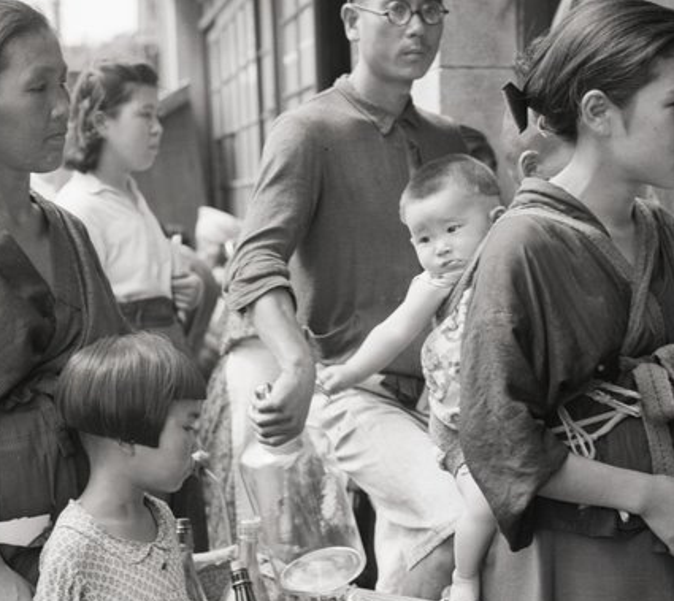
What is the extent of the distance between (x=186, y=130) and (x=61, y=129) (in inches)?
431

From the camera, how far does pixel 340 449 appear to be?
153 inches

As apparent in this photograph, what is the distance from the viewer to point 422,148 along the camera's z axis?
3.95 m

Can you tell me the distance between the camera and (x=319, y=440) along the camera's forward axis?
13.7ft

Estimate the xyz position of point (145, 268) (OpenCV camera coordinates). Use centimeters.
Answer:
(-62, -10, 492)

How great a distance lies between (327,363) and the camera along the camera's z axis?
3.96 metres

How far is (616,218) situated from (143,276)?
8.36 ft

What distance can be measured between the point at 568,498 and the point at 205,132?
12.7 metres

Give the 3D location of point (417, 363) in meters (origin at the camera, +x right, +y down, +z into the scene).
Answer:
(0.21, 0.16, 3.83)

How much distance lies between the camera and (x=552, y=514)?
256 cm

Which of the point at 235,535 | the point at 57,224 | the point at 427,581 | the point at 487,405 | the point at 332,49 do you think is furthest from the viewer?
the point at 332,49

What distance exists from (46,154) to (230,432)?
2.04m

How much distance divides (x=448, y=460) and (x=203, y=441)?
1872 millimetres

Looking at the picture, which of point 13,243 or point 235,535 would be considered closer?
point 13,243

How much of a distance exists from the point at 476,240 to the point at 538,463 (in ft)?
3.43

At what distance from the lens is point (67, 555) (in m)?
2.61

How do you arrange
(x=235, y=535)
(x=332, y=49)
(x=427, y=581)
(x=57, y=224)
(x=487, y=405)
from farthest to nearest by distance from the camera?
(x=332, y=49) > (x=235, y=535) > (x=427, y=581) > (x=57, y=224) > (x=487, y=405)

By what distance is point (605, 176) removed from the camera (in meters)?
2.59

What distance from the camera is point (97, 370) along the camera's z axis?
266 cm

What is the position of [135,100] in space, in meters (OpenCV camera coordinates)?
(-0.65, -0.64, 4.91)

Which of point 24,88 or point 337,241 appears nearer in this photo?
point 24,88

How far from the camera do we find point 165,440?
2678mm

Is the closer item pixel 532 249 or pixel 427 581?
pixel 532 249
